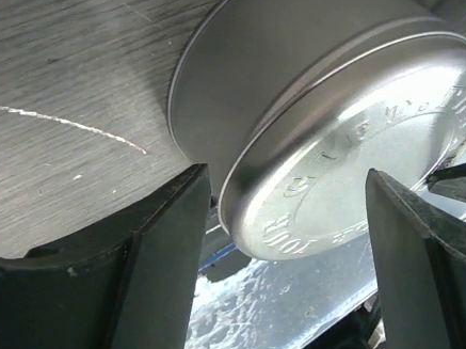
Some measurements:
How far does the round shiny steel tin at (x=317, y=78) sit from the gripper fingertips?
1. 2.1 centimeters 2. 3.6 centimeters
2

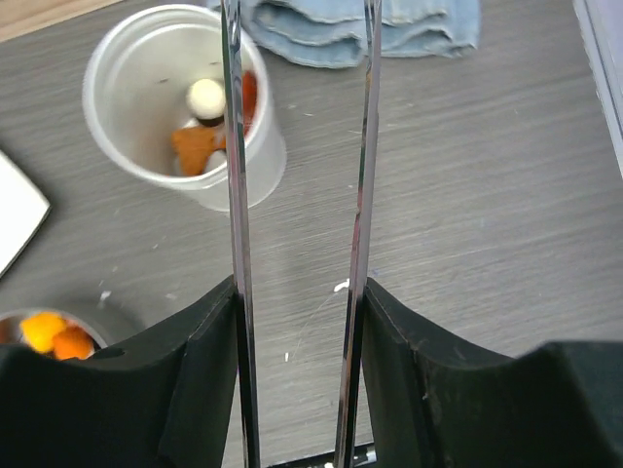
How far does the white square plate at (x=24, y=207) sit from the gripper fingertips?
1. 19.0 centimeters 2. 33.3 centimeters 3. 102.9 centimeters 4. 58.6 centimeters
2

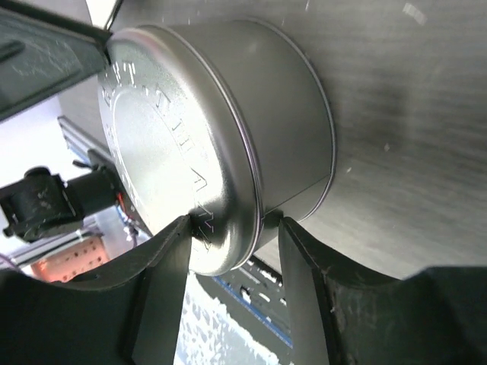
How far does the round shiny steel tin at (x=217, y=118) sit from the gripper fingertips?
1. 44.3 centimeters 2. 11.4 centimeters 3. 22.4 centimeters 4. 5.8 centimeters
4

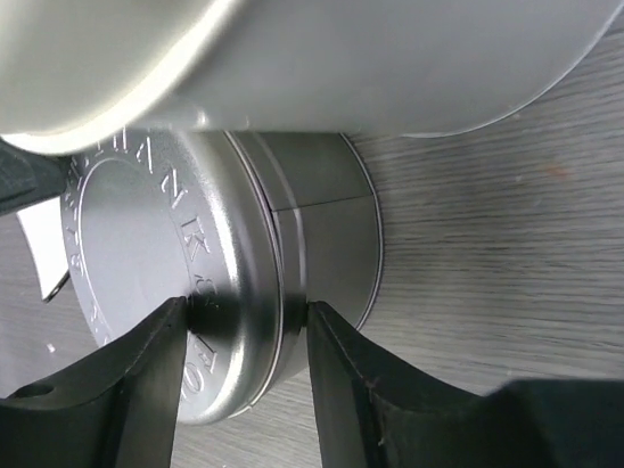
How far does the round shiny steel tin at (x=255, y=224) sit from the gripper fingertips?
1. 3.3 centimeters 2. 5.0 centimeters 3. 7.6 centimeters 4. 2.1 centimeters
1

